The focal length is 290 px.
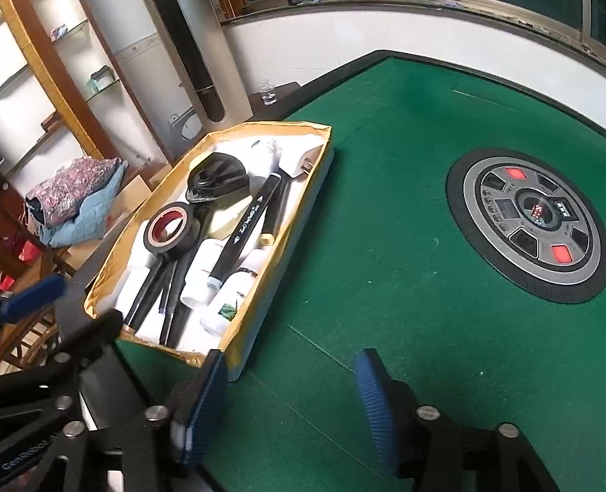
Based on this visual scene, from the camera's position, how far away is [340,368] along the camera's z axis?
19.4 cm

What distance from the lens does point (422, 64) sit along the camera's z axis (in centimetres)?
52.9

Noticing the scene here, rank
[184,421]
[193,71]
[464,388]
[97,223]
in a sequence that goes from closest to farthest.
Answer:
[184,421] < [464,388] < [97,223] < [193,71]

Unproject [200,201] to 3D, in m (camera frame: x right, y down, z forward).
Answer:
(-0.096, -0.043, 0.264)

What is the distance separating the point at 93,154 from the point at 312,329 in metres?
1.744

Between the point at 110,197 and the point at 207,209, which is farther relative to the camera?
the point at 110,197

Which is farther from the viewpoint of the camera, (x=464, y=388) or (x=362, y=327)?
(x=362, y=327)

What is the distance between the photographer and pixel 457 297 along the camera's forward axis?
208 millimetres

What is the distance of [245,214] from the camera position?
258 millimetres

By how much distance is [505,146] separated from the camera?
1.030 ft

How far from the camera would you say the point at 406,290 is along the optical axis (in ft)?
0.727

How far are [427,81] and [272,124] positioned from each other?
1.147 feet

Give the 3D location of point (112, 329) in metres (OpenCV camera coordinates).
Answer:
(-0.098, 0.040, 0.122)

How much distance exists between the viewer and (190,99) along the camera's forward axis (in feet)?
5.056

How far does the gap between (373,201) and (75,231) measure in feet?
4.458

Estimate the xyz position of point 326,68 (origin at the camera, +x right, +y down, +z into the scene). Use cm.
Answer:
(13.6, -96.3, 137.4)

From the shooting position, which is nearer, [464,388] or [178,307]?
[464,388]

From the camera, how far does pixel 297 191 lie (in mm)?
302

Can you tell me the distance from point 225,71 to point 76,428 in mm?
1815

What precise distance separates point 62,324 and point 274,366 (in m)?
0.274

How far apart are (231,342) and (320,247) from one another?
12.4cm

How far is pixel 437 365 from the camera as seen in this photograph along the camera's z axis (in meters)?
0.180

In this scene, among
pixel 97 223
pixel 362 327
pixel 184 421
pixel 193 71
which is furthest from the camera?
pixel 193 71
